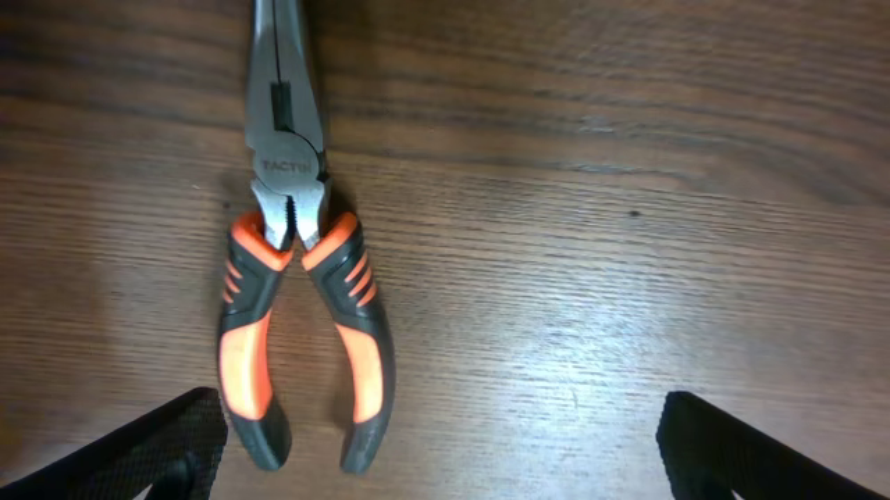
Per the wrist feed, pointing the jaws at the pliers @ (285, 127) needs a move up.
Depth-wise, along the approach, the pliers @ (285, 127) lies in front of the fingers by 39 mm.
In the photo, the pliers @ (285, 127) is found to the left of the gripper.
